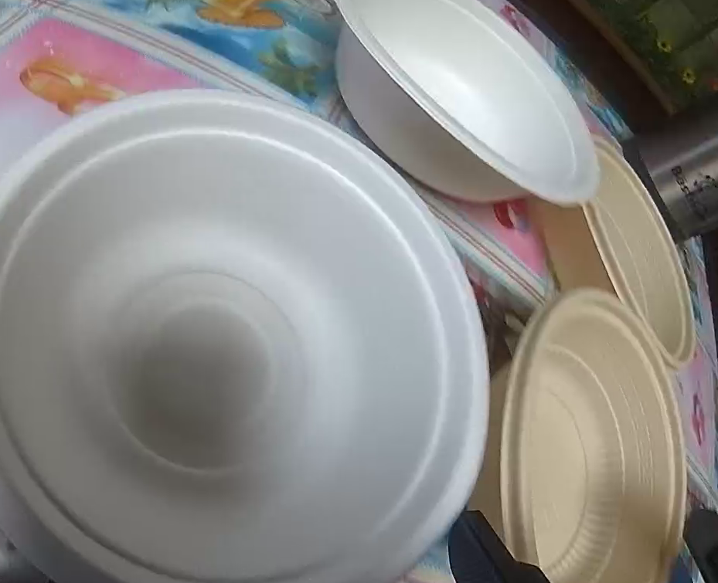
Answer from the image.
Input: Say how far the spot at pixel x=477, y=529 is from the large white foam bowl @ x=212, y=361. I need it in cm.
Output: 7.8 cm
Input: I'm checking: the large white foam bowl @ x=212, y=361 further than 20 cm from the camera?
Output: no
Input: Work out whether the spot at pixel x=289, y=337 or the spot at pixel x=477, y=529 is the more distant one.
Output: the spot at pixel x=289, y=337
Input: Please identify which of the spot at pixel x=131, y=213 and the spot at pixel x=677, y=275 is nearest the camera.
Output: the spot at pixel x=131, y=213
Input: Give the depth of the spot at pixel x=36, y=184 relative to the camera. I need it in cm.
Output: 8.3 cm
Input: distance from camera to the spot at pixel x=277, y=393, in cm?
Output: 12.1 cm
